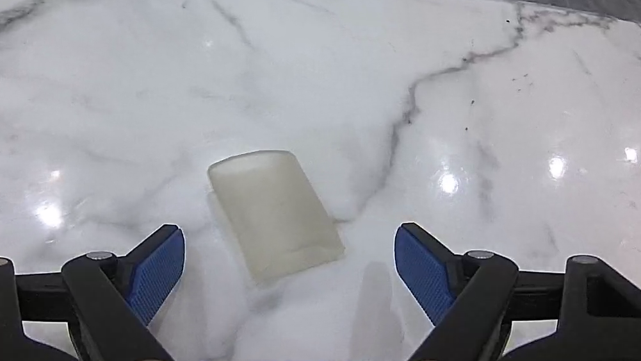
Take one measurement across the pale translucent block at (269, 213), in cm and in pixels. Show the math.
True size ≈ 3.7 cm
Edges: (231, 229), (317, 195)
Size in pixels = √((317 - 231)² + (229 - 195)²) = 92 px
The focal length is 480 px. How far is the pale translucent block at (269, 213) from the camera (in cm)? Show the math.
Distance from the camera = focal length · true size / size in pixels = 480 · 3.7 / 92 = 19.3 cm
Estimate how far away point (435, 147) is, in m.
0.224
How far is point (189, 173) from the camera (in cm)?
19.3
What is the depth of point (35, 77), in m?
0.214
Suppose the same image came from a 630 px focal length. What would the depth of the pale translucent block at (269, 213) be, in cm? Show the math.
Distance from the camera = focal length · true size / size in pixels = 630 · 3.7 / 92 = 25.3 cm
